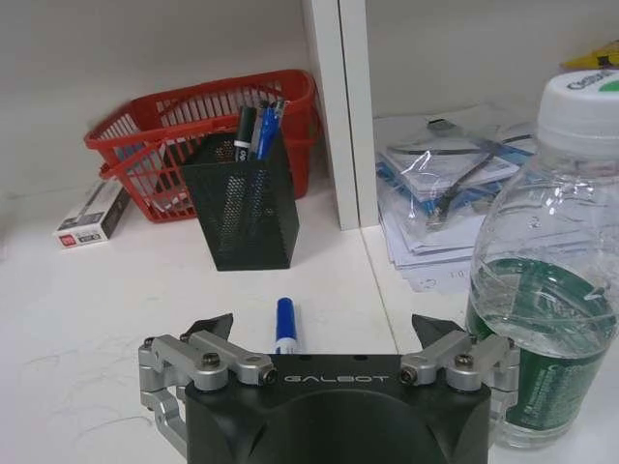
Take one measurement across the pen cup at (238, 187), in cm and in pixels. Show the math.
Actual span ≈ 13.0 cm
Endpoints: (230, 133), (252, 269)
Span in pixels = √((252 − 230)² + (269 − 133)²) = 138 px
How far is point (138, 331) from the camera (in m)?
0.313
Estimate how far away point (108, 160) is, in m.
0.392
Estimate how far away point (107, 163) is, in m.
0.400
